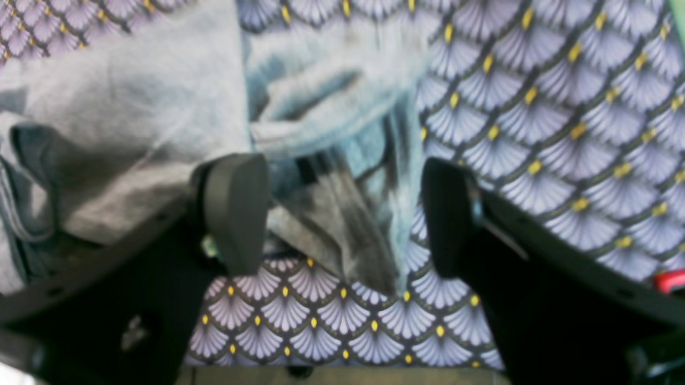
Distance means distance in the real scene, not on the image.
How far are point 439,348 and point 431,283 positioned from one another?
0.04 m

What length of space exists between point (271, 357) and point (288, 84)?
17.8cm

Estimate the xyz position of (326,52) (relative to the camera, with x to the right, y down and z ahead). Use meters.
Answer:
(-0.009, -0.084, 0.176)

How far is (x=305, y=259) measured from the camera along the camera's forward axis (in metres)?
0.19

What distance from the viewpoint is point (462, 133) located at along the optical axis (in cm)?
17.2

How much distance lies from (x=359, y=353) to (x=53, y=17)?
323 mm

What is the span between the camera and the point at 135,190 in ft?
0.57

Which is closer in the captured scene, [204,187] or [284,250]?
[204,187]

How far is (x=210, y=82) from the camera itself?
0.17m

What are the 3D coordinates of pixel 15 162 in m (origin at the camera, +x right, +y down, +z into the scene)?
(-0.183, -0.017, 0.161)

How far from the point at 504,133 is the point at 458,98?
0.109 feet

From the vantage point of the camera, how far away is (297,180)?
0.18 meters

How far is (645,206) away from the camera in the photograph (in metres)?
0.16

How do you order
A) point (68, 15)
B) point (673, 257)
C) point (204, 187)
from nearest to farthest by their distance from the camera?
point (204, 187)
point (673, 257)
point (68, 15)

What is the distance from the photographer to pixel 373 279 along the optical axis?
6.98 inches

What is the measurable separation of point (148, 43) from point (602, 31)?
25.0 cm

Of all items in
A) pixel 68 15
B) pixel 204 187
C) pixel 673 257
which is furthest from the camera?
pixel 68 15

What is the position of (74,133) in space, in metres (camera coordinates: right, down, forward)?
(-0.153, -0.034, 0.166)

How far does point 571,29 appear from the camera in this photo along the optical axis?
0.16 m

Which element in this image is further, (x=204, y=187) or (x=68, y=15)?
(x=68, y=15)

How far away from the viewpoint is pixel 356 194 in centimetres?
17.8

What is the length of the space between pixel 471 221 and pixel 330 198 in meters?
0.11

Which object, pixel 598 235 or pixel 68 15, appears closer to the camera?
pixel 598 235
